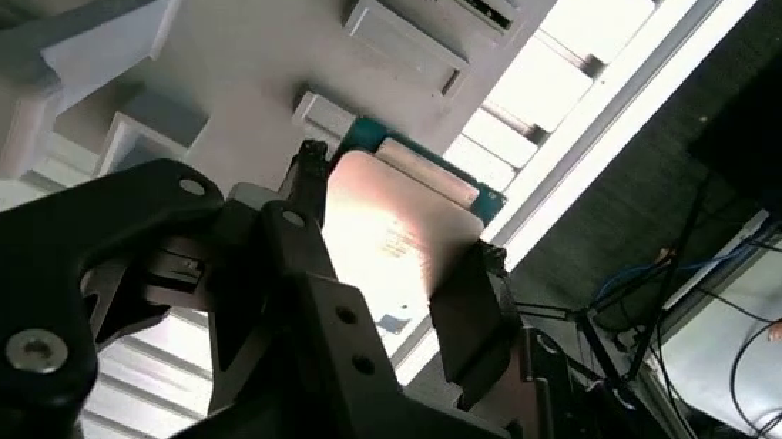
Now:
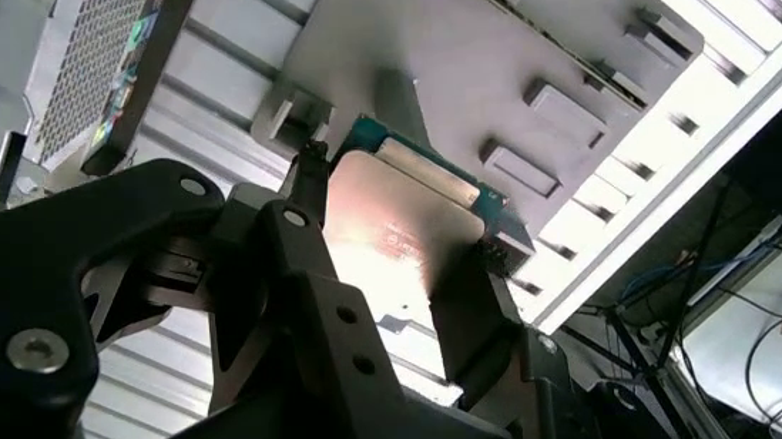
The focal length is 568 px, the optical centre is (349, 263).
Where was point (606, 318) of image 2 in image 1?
[576, 323]
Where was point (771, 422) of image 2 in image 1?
[758, 435]
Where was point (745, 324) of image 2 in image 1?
[729, 329]
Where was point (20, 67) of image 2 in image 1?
out of view
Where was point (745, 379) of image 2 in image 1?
[730, 389]
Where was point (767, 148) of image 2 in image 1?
[749, 136]
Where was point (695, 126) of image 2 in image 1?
[602, 65]
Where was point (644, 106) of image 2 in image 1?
[509, 25]
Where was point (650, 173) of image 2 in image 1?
[545, 135]
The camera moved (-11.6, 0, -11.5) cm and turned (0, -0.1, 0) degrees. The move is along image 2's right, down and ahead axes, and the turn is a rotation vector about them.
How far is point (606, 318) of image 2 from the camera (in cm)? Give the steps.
Match in image 1: (576, 323)
Lens distortion: small
With the camera's turn undone = (576, 323) rotated by (0, 0.1, 0) degrees = (577, 323)
Shift in x = 577 - 606 = -29 px
Pixels from centre = 577 - 349 = 228 px
Depth = (focal length · move right - pixels from centre · move ahead) / shift = (568 · (-11.6) - 228 · (-11.5)) / (-29) = (-6588.8 - (-2622)) / (-29) = -3966.8 / (-29) = 136.8 cm
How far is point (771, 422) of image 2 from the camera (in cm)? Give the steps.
Match in image 1: (758, 435)
Lens distortion: small
With the camera's turn undone = (758, 435) rotated by (0, 0.1, 0) degrees = (760, 435)
Shift in y = 435 - 422 = 13 px
Pixels from centre = 435 - 263 = 172 px
Depth = (focal length · move down - pixels from centre · move ahead) / shift = (568 · 0 - 172 · (-11.5)) / 13 = (0 - (-1978)) / 13 = 1978 / 13 = 152.2 cm
